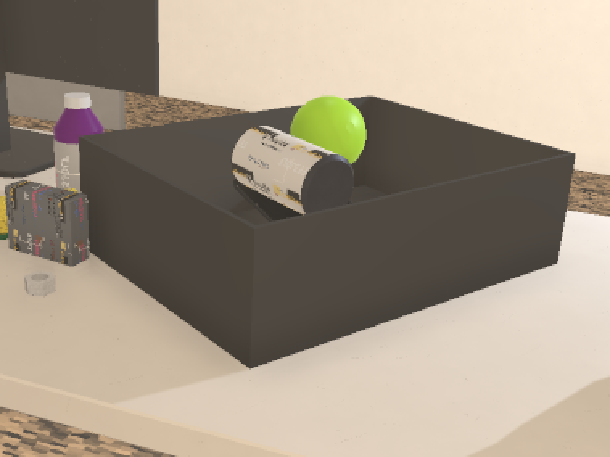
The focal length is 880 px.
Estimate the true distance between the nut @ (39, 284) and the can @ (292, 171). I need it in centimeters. about 25.5 cm
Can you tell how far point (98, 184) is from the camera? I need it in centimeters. about 85.3 cm
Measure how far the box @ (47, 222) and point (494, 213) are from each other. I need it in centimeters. about 43.6 cm
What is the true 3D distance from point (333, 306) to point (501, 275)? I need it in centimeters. about 22.3 cm
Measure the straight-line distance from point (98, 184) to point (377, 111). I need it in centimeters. about 39.7 cm
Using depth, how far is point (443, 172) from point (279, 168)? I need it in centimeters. about 27.2 cm
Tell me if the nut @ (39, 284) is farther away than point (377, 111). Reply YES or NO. NO
